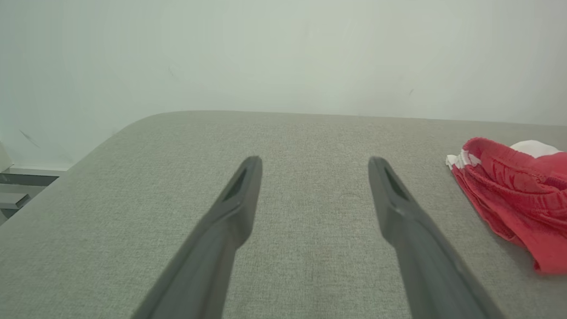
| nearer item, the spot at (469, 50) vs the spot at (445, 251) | The spot at (445, 251) |
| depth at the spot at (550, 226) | 21.5 cm |
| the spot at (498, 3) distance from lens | 52.6 cm |
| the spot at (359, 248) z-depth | 23.1 cm |
